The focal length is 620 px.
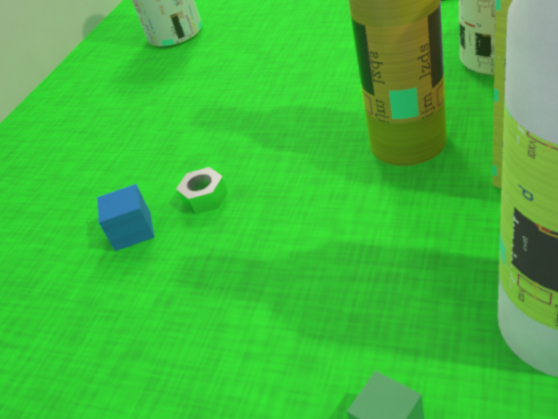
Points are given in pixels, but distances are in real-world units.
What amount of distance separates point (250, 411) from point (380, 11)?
253mm

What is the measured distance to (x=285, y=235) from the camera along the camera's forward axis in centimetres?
44.0

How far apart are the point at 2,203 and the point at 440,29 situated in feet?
1.29

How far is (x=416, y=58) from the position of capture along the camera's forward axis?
0.41 meters

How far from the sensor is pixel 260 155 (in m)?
0.52

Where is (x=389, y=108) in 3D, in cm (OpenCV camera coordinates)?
(7.8, -7.2, 43.5)

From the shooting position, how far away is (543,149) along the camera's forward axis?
0.763 feet

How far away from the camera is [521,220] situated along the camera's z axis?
0.879 ft

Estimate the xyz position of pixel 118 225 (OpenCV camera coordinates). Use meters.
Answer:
(-0.117, 0.012, 0.453)

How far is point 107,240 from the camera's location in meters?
0.48

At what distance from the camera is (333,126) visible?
524mm

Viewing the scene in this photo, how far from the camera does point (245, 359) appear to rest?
1.214 feet

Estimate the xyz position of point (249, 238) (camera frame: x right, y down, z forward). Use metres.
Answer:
(-0.021, 0.021, 0.446)

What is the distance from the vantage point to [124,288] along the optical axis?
1.433ft
